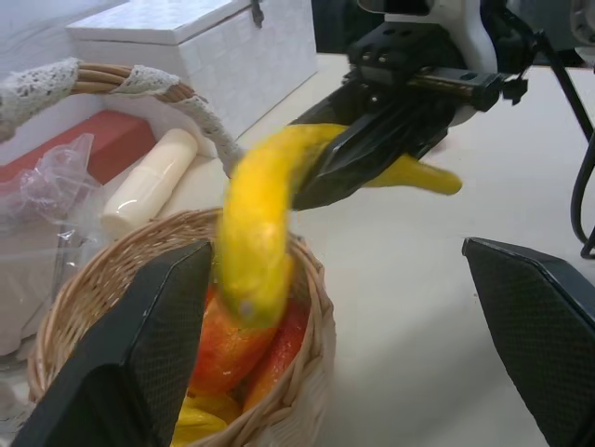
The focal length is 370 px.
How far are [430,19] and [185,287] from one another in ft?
0.47

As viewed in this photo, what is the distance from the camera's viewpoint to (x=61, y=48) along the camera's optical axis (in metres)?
0.61

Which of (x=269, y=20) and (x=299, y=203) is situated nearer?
(x=299, y=203)

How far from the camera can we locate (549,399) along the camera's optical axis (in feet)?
0.22

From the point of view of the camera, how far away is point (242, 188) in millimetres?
115

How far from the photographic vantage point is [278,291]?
0.10 meters

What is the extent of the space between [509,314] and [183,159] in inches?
20.61

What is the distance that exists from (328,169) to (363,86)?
59mm

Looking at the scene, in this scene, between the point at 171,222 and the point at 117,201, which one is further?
the point at 117,201

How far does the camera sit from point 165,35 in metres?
0.49

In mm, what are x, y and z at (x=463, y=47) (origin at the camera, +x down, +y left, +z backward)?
(-74, -70, -149)

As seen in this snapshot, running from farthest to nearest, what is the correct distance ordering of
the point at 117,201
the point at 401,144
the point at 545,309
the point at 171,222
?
the point at 117,201 → the point at 171,222 → the point at 401,144 → the point at 545,309

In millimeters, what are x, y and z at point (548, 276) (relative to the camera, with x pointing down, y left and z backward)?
(10, -50, -70)

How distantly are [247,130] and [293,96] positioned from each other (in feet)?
0.46

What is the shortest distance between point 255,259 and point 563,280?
6.9cm

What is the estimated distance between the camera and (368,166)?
14.1 centimetres

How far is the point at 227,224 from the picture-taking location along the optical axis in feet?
0.35

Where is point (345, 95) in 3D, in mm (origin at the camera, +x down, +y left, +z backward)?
(-62, -25, -175)

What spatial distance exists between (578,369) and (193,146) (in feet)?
1.86

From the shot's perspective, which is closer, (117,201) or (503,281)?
(503,281)

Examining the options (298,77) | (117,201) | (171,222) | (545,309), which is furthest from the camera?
(298,77)

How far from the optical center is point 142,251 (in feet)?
1.00

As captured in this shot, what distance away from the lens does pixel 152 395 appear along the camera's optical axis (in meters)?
0.06
